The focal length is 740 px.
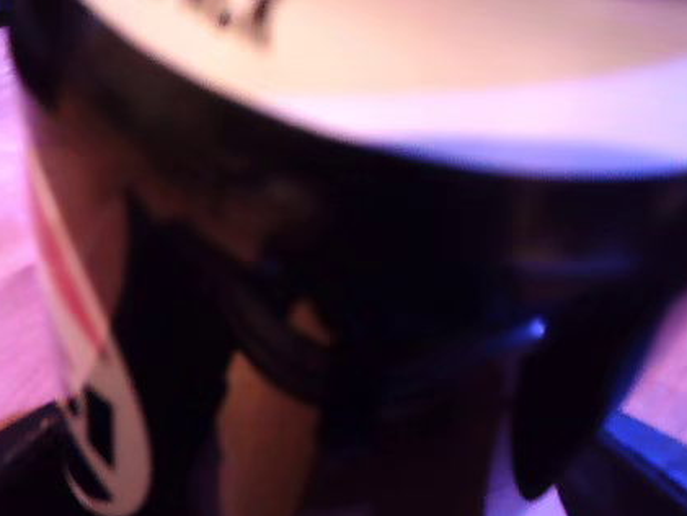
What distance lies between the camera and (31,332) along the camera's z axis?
0.145 metres

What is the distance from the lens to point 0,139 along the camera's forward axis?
0.182 m

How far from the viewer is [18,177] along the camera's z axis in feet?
0.571

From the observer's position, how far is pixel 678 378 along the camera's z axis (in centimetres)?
17.2

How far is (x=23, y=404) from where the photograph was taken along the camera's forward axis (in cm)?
13.5

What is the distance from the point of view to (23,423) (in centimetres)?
11.1

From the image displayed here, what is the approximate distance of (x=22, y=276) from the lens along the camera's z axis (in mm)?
154
